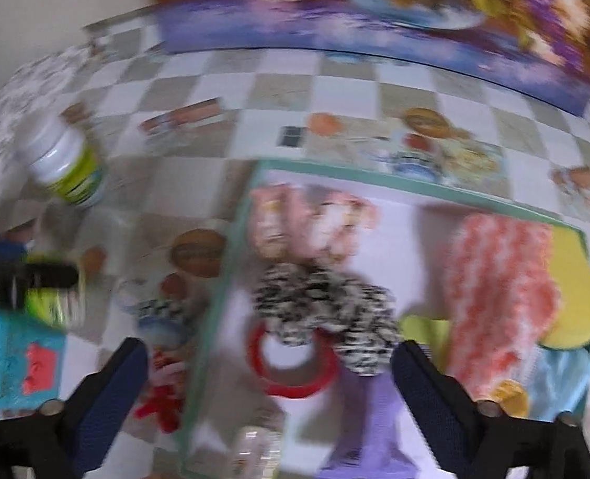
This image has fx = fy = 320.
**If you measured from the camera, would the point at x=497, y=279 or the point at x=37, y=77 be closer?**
point at x=497, y=279

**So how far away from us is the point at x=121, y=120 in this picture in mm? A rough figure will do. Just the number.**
311

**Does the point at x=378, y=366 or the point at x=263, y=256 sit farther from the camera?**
point at x=263, y=256

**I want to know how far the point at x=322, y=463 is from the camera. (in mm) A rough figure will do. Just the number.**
175

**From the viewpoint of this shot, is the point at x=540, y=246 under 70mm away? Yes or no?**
no

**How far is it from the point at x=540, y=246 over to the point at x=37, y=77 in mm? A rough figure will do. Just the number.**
745

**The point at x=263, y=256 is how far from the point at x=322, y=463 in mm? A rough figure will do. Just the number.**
149

